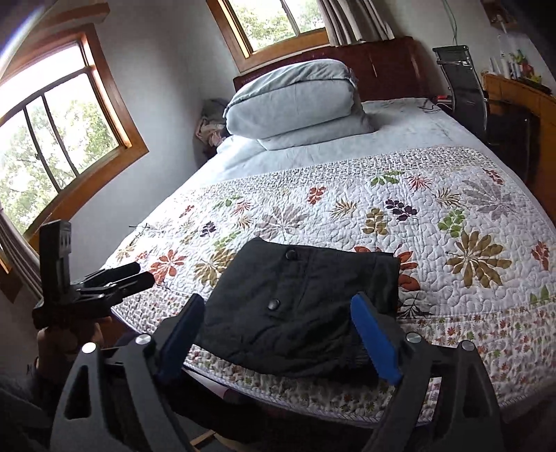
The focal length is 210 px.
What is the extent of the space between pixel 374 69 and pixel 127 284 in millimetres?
2127

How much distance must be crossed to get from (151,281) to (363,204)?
504 mm

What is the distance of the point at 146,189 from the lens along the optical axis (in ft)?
5.16

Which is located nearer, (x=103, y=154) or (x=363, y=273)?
(x=363, y=273)

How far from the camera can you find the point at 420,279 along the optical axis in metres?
0.31

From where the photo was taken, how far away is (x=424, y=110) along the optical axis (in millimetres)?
964

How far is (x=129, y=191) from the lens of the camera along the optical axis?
1415 mm

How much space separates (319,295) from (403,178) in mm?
484

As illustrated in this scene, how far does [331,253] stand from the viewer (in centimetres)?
32.2

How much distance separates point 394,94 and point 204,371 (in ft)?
7.11

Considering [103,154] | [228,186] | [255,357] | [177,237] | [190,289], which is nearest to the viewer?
[255,357]

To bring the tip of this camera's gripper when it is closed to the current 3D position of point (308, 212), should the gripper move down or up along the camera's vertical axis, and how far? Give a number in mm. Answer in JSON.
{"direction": "up", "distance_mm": 106}

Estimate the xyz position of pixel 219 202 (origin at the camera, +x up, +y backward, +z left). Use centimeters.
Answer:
(14.4, -87.5, 24.7)

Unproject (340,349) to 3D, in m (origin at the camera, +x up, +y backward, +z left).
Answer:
(-0.133, -0.219, -0.074)

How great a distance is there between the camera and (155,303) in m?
0.51

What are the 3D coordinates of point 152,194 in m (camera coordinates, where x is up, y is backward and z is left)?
(0.374, -1.636, 1.120)

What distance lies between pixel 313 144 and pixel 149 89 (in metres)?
1.80

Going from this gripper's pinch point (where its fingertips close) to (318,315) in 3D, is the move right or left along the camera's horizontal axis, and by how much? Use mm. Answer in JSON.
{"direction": "right", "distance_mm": 49}

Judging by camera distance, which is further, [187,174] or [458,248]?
[187,174]

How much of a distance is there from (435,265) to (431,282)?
0.130ft

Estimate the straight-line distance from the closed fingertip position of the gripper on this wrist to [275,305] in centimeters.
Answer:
16.8

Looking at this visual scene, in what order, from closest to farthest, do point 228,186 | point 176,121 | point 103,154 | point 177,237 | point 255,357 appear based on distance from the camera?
point 255,357 < point 177,237 < point 228,186 < point 103,154 < point 176,121

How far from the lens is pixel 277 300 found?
291 millimetres

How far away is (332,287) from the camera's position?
0.28 meters

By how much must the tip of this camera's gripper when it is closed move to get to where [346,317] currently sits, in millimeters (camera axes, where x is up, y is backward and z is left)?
(-65, -112, -84)

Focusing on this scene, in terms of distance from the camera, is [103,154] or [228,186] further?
[103,154]

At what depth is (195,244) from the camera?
67.8cm
